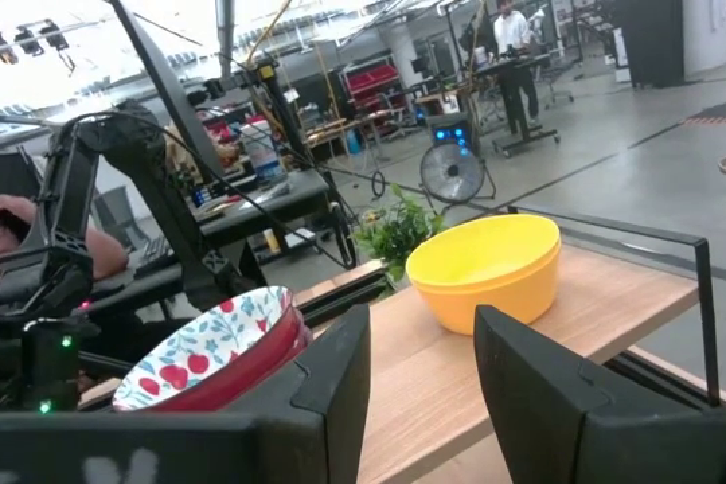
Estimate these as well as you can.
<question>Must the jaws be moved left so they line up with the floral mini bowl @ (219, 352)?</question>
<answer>yes</answer>
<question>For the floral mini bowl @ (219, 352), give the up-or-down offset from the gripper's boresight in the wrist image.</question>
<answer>down: 13.6 centimetres</answer>
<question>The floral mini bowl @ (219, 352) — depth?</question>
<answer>32.6 centimetres</answer>
